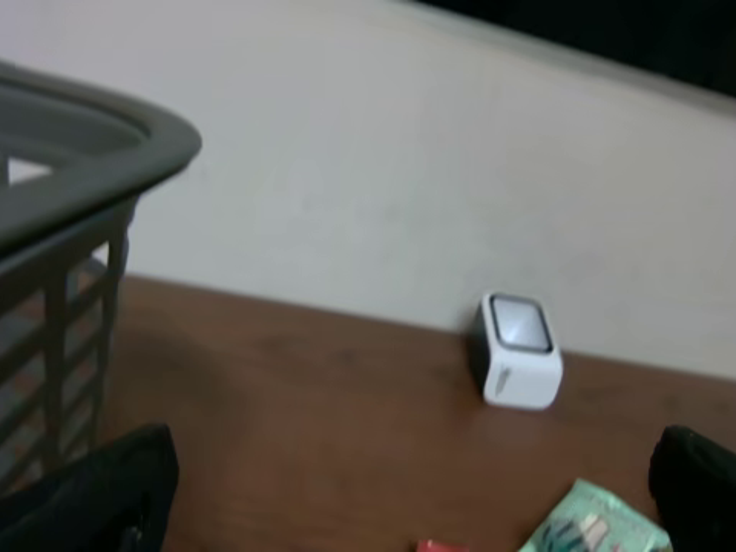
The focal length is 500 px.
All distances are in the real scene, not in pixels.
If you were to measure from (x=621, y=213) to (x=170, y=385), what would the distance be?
549 mm

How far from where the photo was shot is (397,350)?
1.967 ft

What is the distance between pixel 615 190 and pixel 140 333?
1.864ft

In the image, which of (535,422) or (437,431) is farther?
(535,422)

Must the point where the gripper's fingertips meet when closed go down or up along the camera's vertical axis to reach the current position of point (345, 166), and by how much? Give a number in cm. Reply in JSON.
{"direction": "up", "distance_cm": 16.0}

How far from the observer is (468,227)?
0.609 meters

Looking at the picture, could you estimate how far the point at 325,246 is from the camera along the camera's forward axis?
61.7 cm

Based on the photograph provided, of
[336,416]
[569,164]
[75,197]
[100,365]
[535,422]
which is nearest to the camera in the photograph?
[75,197]

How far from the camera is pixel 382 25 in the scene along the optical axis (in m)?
0.521

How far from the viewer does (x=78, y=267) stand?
0.167 metres

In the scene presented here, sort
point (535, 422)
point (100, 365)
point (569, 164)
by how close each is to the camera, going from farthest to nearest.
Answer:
point (569, 164), point (535, 422), point (100, 365)

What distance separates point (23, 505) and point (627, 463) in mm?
557

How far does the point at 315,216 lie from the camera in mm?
602

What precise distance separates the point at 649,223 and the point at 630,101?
6.18 inches

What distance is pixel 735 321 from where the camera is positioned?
67.4 centimetres

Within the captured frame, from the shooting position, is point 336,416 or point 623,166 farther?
point 623,166

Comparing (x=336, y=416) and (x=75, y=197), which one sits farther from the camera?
(x=336, y=416)

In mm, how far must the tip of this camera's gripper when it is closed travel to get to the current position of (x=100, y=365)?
173

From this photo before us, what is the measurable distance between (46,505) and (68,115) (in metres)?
0.209

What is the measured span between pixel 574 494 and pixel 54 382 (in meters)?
0.399

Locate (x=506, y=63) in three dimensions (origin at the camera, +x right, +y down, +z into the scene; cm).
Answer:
(15.3, -23.4, 53.5)

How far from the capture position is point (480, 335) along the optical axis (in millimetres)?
582

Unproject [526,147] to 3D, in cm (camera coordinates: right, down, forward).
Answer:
(18.7, -15.0, 57.1)

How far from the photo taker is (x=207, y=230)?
61.1 centimetres

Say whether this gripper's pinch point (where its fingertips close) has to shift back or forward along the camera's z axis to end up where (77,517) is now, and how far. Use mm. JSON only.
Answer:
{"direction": "back", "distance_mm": 19}

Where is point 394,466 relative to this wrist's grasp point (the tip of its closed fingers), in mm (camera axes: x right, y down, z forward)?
(17, 134, 342)

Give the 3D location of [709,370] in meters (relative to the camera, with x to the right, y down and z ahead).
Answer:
(0.519, 0.144, 0.710)
